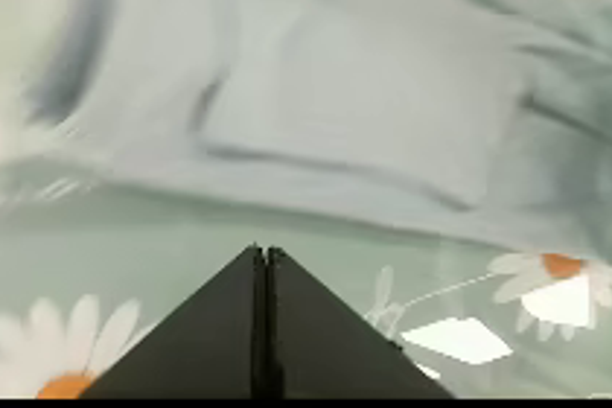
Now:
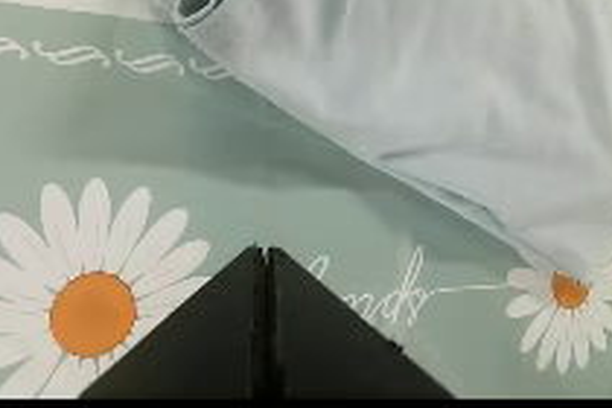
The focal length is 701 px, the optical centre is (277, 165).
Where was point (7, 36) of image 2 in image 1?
out of view
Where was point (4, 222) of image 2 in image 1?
out of view
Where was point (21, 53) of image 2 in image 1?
out of view
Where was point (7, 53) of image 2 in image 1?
out of view
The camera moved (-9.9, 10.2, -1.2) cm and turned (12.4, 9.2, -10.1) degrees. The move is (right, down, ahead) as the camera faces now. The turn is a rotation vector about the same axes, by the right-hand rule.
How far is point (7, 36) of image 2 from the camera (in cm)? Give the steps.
Same point in image 1: out of view, so can't triangulate
Depth by eye ≈ 28.6 cm
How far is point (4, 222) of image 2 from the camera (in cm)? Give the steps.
Same point in image 1: out of view, so can't triangulate
Depth by eye ≈ 28.9 cm
